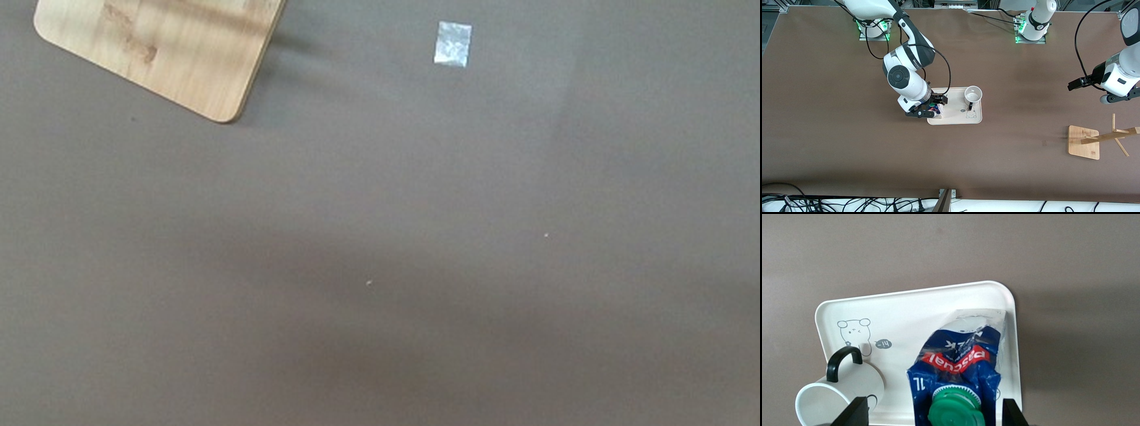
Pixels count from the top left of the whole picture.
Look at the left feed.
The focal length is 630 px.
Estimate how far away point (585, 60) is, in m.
0.464
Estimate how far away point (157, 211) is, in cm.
49.5
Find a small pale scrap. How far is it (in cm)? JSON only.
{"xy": [451, 46], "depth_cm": 46.2}
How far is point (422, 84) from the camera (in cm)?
46.9
